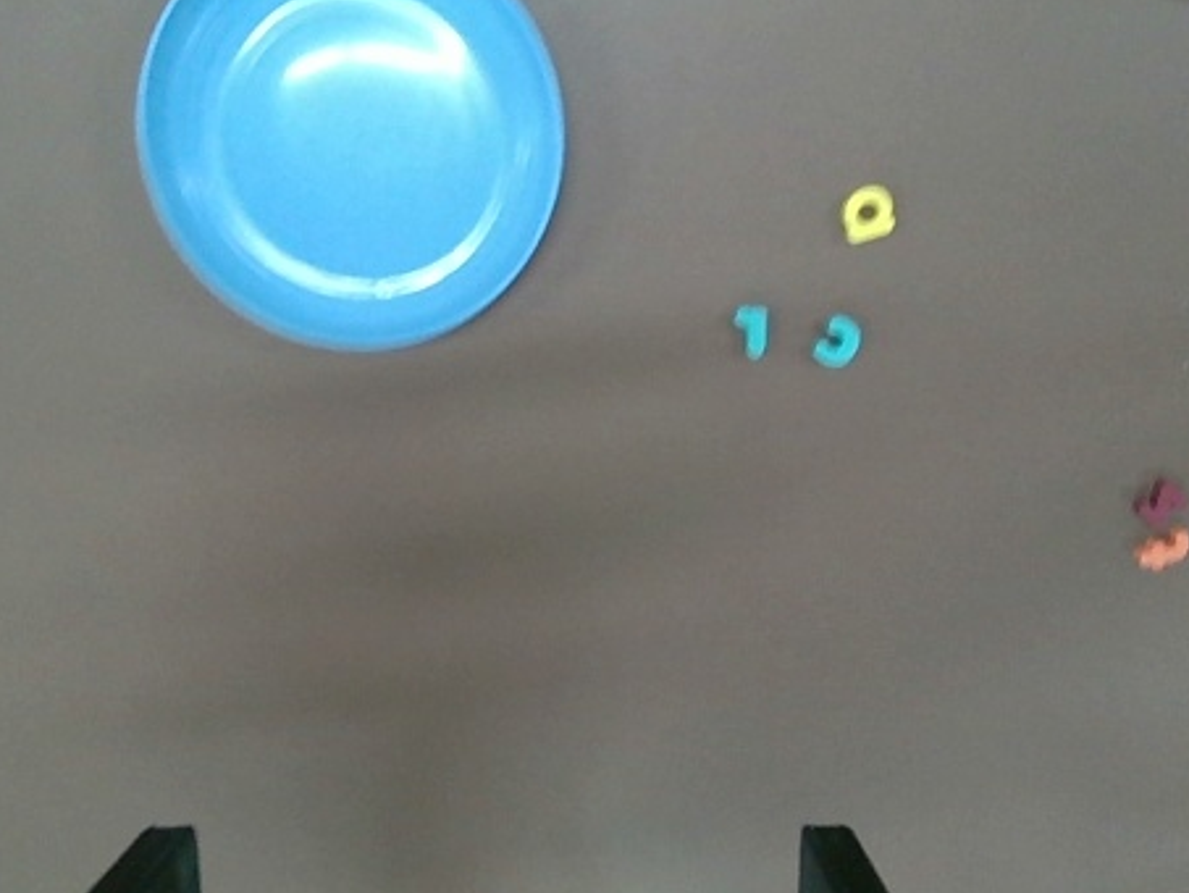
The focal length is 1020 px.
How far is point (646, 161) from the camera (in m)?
0.514
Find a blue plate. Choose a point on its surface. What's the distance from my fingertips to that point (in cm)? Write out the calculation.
Where the fingertips would meet: pixel (503, 848), depth ≈ 16.4 cm
Blue plate: pixel (353, 122), depth ≈ 49.1 cm
Forward = object depth - fingertip depth = 49.1 - 16.4 = 32.7 cm
Right of the fingertips ≈ -9.3 cm
Down from the fingertips ≈ -22.7 cm
Distance = √(forward² + right² + down²) = √(32.7² + (-9.3)² + (-22.7)²) = 40.9 cm
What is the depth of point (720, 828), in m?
0.645
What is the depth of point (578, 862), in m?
0.645
